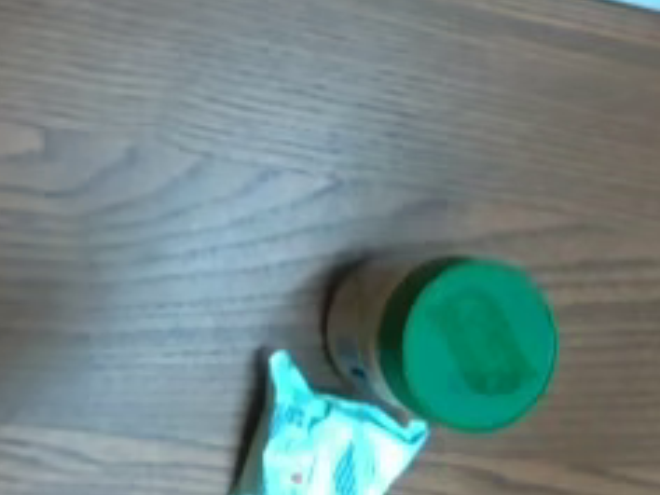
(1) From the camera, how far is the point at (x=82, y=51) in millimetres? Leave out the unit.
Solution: 375
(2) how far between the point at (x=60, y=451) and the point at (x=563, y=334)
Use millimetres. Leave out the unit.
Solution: 245
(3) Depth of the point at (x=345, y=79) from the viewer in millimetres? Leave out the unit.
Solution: 415
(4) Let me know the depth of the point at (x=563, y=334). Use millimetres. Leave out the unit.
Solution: 454
